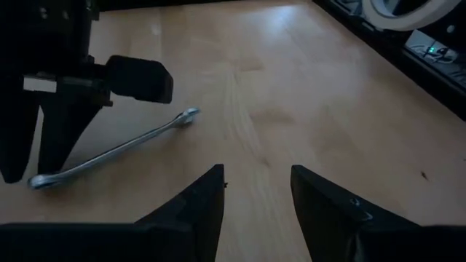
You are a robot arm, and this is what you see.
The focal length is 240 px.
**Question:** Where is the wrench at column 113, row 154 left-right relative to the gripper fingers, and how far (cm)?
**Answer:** Should be 11.7 centimeters left.

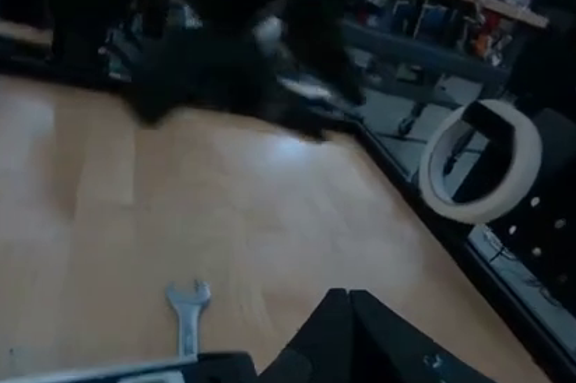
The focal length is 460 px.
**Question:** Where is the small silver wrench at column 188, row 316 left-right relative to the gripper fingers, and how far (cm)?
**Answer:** Should be 8.4 centimeters left.

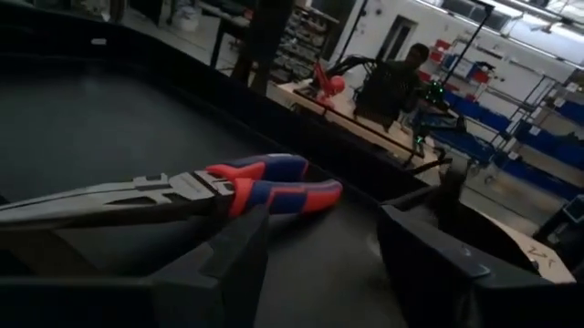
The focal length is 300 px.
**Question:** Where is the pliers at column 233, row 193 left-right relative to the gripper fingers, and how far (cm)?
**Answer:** Should be 4.1 centimeters left.

